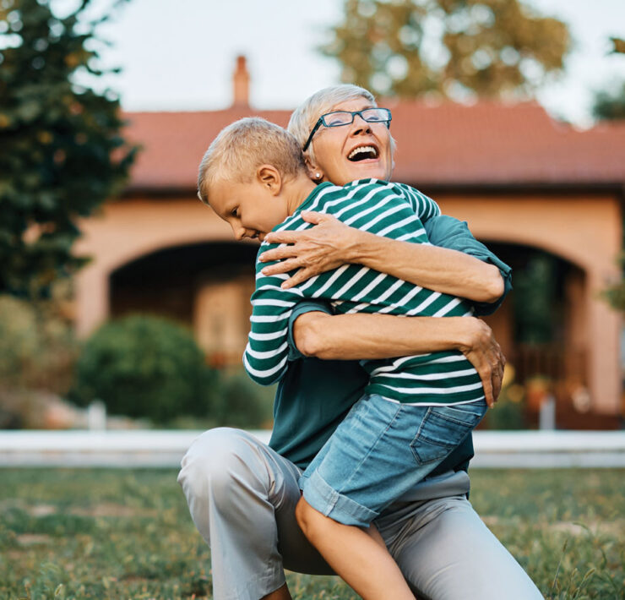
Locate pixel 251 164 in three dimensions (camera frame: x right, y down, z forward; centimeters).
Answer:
(-17, -37, 243)

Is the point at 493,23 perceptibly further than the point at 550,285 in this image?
Yes

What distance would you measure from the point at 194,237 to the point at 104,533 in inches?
433

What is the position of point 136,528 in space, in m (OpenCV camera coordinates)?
(-1.07, 1.39, 5.39)

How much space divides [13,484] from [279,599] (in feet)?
21.4

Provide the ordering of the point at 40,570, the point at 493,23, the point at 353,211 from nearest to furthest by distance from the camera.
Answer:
1. the point at 353,211
2. the point at 40,570
3. the point at 493,23

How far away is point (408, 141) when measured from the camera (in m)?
17.5

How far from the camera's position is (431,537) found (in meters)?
2.43

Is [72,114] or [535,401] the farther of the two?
[535,401]

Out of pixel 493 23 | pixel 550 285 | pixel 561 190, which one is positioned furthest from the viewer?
pixel 493 23

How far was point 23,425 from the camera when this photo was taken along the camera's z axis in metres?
13.2

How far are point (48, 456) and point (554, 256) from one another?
36.5 feet

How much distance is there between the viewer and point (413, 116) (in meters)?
19.1

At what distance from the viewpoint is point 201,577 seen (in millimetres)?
3580

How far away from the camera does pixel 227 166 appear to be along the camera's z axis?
2.44m

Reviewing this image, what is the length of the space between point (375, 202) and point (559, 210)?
1413 centimetres

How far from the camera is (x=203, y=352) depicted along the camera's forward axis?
14.3 metres

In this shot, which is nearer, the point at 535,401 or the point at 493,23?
the point at 535,401

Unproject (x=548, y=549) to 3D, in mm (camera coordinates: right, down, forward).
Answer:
(1057, 1117, 3967)

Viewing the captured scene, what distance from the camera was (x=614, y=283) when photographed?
12.4m

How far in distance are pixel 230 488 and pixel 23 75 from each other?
5.49 metres

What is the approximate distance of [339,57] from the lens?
104 ft

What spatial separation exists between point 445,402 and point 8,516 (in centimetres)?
444
